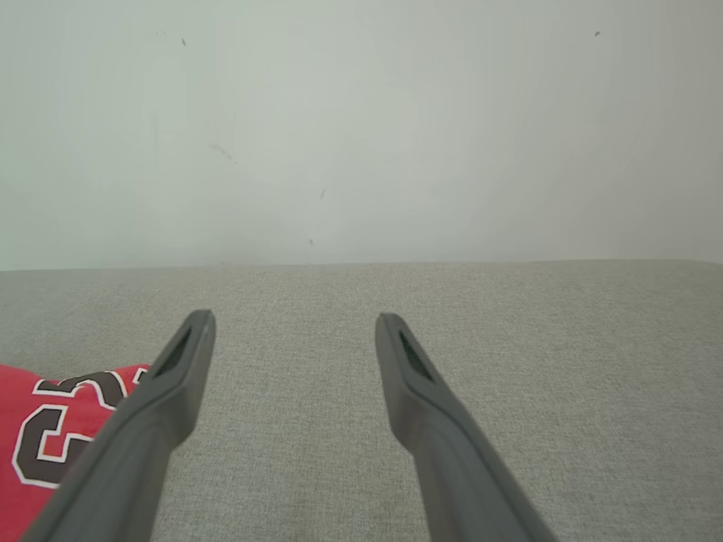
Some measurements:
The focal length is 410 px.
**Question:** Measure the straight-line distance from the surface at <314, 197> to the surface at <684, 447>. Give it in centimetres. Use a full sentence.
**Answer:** The vector from the surface at <314, 197> to the surface at <684, 447> has a length of 54.8 centimetres.

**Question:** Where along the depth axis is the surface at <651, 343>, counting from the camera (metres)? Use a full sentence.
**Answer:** Along the camera's viewing axis, the surface at <651, 343> is 0.340 metres out.

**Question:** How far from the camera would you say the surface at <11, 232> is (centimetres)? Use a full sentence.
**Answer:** The camera sees the surface at <11, 232> at a depth of 72.7 centimetres.

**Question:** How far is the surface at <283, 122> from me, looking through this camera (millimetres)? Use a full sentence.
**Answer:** The depth of the surface at <283, 122> is 616 millimetres.

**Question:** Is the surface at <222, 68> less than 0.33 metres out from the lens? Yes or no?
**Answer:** no

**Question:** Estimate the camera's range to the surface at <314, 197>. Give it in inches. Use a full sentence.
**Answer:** The surface at <314, 197> lies at roughly 26.9 inches from the camera.

